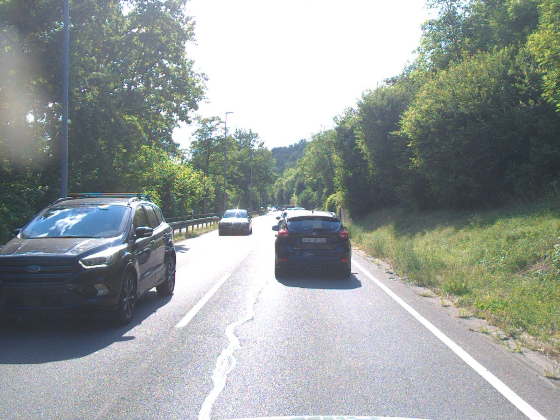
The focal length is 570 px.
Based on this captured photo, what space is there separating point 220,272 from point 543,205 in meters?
9.25

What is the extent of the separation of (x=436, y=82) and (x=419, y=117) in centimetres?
204

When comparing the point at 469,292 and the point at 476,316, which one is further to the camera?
the point at 469,292

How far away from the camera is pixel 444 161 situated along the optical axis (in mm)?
22966

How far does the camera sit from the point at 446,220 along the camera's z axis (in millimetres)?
21109

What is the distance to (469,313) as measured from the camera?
842 cm

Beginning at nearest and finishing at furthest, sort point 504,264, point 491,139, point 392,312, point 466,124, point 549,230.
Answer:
point 392,312, point 504,264, point 549,230, point 491,139, point 466,124

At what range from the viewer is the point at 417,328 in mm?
7274

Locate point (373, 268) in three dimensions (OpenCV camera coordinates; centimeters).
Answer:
(240, 144, 1442)

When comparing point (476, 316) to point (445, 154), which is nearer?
point (476, 316)

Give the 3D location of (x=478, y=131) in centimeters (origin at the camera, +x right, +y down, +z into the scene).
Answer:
(701, -263, 1962)

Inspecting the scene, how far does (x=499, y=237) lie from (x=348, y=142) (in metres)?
24.7

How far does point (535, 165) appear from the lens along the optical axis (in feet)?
57.1

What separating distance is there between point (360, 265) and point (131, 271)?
777 centimetres

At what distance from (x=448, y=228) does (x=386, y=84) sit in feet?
52.2

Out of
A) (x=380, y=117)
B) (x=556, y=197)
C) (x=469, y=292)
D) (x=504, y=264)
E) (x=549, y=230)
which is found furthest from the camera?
(x=380, y=117)

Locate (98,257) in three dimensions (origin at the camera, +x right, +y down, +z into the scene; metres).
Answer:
(-2.89, 0.71, 9.15)

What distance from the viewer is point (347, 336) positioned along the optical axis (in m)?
6.86

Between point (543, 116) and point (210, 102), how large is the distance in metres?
30.9

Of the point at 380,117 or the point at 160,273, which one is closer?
the point at 160,273

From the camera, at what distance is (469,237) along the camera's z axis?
16157 mm

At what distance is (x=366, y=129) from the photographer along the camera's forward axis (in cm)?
3219

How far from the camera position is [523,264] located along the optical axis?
11315 millimetres
